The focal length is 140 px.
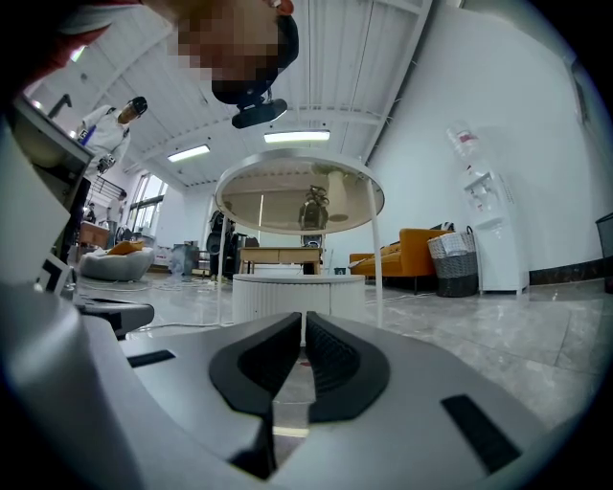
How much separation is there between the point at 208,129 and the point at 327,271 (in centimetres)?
396.5

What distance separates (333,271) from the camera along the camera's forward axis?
3451 mm

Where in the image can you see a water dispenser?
[488,239]

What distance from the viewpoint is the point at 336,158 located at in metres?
0.28

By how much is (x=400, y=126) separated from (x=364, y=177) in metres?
2.54

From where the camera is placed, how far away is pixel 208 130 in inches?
81.70

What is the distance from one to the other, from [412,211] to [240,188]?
2.17 m

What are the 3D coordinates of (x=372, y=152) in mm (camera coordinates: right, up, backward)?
(1483, 2013, -2865)

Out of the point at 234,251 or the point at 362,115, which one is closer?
the point at 362,115

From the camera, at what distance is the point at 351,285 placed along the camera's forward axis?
13.65 inches

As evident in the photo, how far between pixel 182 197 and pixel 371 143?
5.54 meters

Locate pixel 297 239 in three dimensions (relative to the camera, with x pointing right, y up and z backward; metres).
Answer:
(-0.243, 0.037, -3.783)

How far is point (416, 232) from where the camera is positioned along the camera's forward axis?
1.06 m

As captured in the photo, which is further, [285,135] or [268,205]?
[285,135]

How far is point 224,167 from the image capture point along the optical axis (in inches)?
132.07

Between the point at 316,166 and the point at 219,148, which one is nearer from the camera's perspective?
the point at 316,166

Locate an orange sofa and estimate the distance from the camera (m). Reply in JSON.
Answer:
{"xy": [412, 252], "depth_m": 1.037}

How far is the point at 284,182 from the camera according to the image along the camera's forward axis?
365 millimetres

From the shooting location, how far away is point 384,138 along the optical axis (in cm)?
225.3
